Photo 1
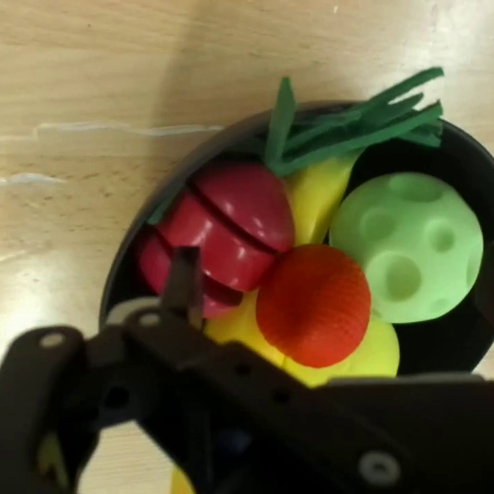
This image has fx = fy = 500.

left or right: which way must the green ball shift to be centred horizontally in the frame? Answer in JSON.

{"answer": "left"}

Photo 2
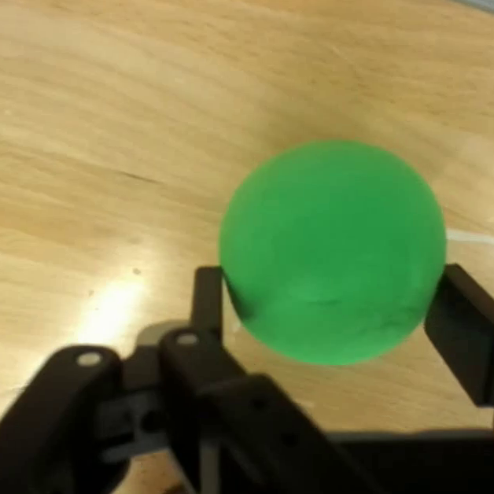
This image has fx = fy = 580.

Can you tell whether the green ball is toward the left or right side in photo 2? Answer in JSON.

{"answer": "right"}

